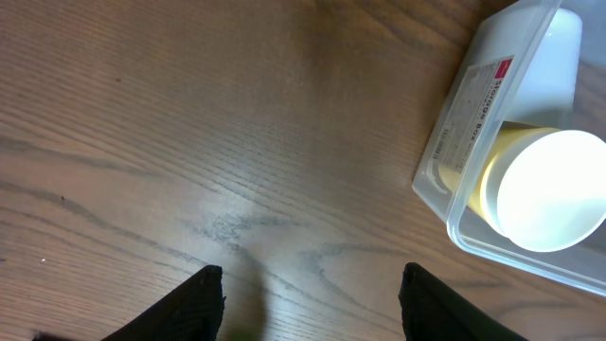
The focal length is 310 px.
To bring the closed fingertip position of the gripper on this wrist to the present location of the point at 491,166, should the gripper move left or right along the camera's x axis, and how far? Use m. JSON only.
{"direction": "right", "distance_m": 0.123}

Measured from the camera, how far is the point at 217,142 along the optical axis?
0.27 m

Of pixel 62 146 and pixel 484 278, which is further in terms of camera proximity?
pixel 484 278

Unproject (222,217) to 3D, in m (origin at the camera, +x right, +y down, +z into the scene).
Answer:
(-0.078, 0.044, 0.289)

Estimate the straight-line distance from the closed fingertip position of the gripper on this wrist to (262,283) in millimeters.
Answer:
231

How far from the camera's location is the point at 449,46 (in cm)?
26.6

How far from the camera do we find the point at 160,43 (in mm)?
252

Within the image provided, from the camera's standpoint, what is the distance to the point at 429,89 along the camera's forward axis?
0.27m

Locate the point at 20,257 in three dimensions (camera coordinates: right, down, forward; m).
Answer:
(-0.269, 0.081, 0.287)

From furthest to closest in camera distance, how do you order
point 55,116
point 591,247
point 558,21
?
point 591,247
point 55,116
point 558,21

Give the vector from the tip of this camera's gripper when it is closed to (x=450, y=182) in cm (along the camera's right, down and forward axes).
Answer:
(10.1, -2.6, 11.7)

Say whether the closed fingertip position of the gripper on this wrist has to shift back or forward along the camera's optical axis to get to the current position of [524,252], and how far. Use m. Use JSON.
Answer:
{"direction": "forward", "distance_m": 0.114}

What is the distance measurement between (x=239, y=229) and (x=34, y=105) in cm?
20.3

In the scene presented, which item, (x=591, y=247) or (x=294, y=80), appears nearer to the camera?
(x=294, y=80)

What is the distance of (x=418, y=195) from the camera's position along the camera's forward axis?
29.4cm

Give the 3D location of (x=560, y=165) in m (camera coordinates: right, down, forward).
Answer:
(0.154, -0.003, 0.184)

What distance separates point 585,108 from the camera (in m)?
0.28

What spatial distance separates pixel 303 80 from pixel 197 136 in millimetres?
105

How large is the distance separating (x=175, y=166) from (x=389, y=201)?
0.660 feet

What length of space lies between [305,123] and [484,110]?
0.14 meters

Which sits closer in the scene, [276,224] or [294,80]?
[294,80]

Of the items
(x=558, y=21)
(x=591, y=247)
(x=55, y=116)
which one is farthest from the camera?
(x=591, y=247)

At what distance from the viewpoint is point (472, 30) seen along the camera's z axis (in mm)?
264

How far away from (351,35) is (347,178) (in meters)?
0.12

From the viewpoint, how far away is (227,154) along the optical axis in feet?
0.91

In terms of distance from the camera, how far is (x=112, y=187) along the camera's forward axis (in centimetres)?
27.7

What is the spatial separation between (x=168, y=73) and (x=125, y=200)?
0.12 m
